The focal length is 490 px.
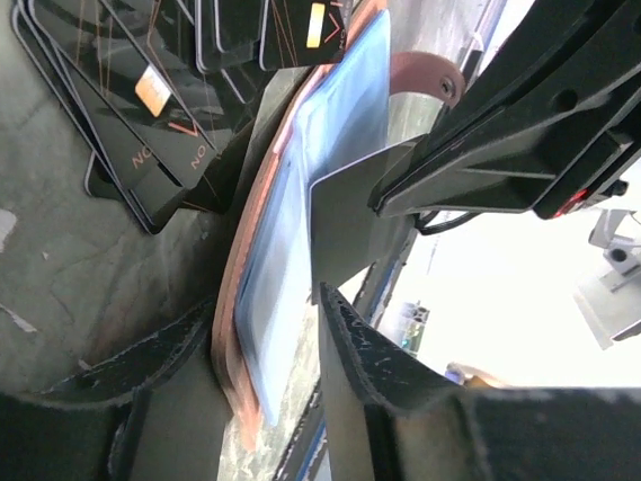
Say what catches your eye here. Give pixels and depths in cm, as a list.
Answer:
- thin grey card (346, 226): 21.6 cm

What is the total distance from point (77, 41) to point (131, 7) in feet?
0.04

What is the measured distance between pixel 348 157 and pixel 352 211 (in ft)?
0.08

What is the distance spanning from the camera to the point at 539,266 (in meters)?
1.58

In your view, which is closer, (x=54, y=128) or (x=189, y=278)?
(x=54, y=128)

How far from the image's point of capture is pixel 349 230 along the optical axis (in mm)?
221

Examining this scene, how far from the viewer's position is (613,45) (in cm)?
17.1

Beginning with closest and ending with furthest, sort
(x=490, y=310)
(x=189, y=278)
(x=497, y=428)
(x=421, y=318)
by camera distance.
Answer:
1. (x=497, y=428)
2. (x=189, y=278)
3. (x=421, y=318)
4. (x=490, y=310)

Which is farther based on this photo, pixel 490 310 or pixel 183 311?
pixel 490 310

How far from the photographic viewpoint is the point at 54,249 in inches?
3.24

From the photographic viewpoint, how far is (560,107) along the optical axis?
0.18 metres

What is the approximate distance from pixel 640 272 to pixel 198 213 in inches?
36.09

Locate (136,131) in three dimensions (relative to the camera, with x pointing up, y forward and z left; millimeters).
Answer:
(20, 87, 34)

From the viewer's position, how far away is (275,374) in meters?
0.19

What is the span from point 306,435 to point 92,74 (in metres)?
0.29

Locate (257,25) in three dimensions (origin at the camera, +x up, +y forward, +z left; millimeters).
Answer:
(47, 106, 14)

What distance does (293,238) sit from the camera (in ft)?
0.57

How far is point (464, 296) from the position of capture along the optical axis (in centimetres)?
185.0
